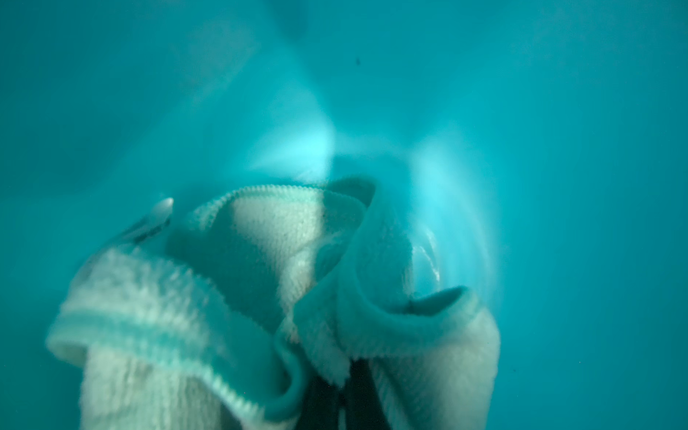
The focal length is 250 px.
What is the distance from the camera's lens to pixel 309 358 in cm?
8.2

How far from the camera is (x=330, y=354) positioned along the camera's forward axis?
0.259 ft

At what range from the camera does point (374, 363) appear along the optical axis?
8.6cm

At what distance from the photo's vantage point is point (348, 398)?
68 mm

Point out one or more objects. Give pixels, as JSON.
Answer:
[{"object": "pale mint-green cloth", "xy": [258, 262]}]

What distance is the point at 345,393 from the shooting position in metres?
0.070

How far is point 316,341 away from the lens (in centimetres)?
8.0

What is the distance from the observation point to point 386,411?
0.264 ft
